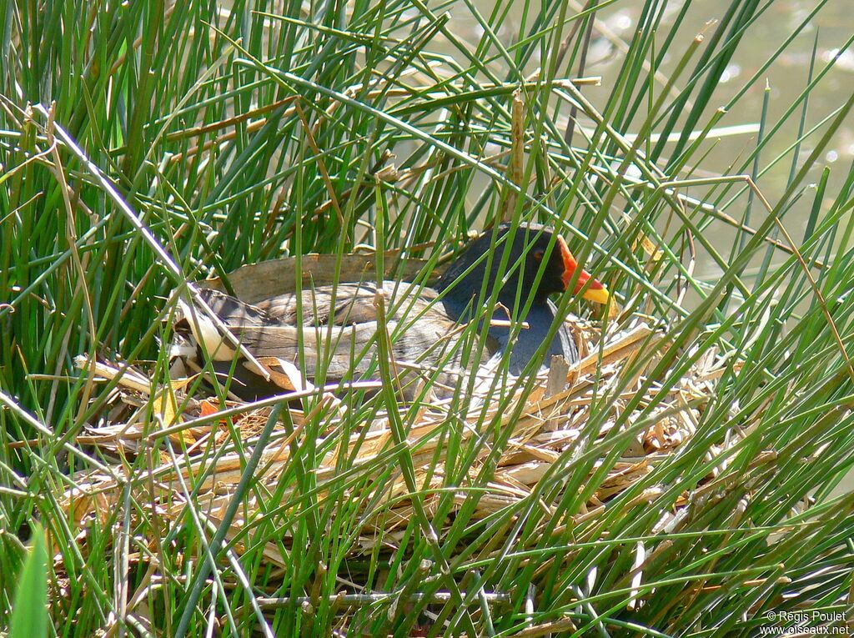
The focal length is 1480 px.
Q: How long is the nest near x=370, y=440, measured along its longest visible side (centimeters)?
A: Approximately 30.7 cm.
